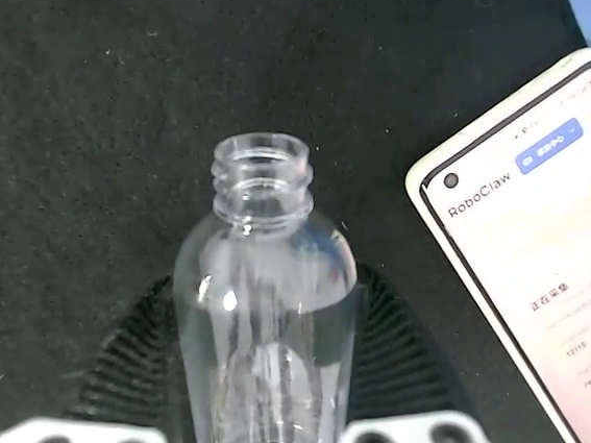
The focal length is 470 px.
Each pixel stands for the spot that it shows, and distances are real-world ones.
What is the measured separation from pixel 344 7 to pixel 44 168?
0.352ft

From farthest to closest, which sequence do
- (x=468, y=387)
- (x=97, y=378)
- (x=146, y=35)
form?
1. (x=468, y=387)
2. (x=146, y=35)
3. (x=97, y=378)

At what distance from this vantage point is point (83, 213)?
0.155m

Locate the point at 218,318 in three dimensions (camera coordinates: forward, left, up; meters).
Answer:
(0.112, 0.018, -0.023)

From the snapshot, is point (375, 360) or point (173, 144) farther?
point (173, 144)

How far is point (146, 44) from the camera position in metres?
0.144

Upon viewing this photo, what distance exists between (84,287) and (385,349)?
0.109 meters

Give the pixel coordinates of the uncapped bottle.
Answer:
(267, 342)

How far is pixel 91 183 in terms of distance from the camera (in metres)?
0.153

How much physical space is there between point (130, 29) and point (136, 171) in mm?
43

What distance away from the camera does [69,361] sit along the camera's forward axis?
0.166m

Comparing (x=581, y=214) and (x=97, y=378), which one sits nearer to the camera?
(x=97, y=378)

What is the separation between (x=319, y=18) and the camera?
0.146 metres

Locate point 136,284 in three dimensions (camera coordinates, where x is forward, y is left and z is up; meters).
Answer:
(0.162, 0.055, -0.022)

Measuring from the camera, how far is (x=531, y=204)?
162 mm

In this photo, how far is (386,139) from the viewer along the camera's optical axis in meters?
0.156

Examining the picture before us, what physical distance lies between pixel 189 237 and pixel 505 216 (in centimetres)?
10.7

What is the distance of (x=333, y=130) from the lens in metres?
0.154
